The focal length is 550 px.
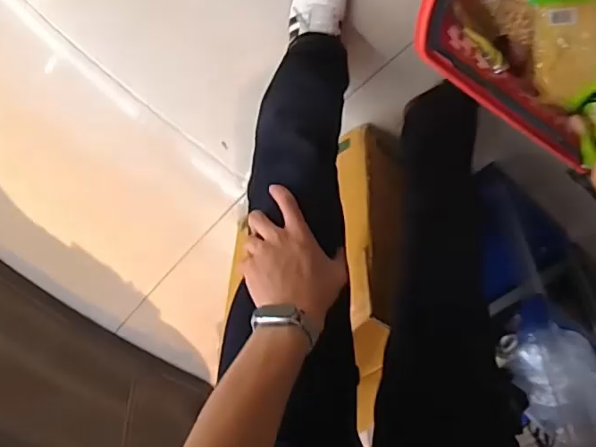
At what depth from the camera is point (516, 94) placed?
2.486 feet

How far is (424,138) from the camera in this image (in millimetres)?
1001

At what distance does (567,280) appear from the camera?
127.4 cm

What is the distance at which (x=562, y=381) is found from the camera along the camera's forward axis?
32.86 inches

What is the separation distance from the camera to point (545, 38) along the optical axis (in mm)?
706
